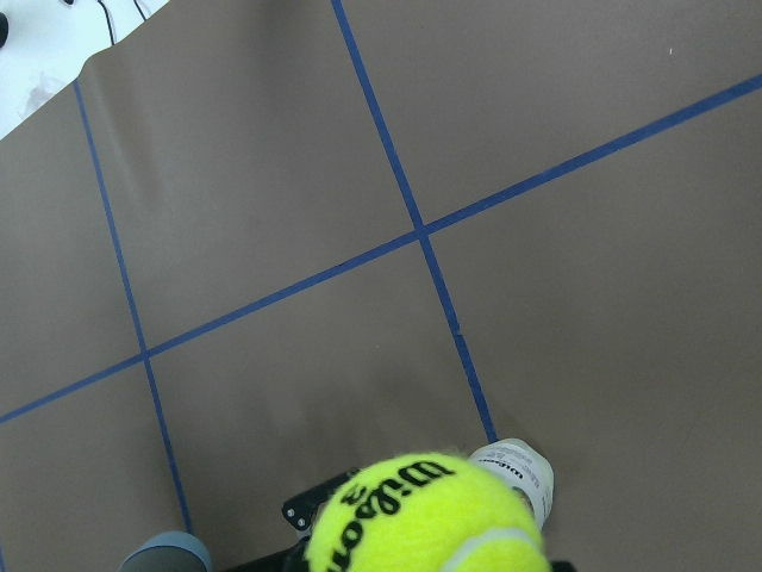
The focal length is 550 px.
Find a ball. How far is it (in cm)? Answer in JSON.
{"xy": [422, 511], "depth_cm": 12.5}
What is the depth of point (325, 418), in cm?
57.8
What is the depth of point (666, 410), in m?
0.44
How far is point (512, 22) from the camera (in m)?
0.49
